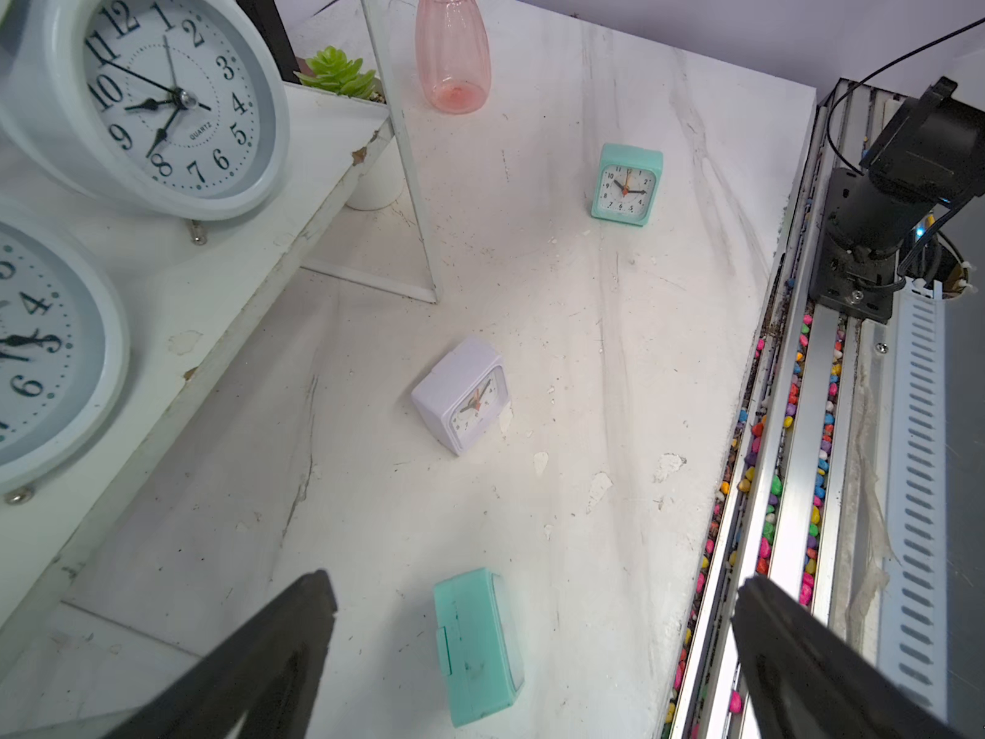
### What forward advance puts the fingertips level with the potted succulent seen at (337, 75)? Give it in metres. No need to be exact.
0.35 meters.

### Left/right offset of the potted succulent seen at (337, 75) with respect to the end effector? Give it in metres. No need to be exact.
Left 0.17 meters.

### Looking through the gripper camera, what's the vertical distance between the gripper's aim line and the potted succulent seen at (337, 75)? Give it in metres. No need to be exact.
Up 0.14 meters.

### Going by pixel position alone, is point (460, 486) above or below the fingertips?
Above.

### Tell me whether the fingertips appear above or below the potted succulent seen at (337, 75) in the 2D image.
Below.

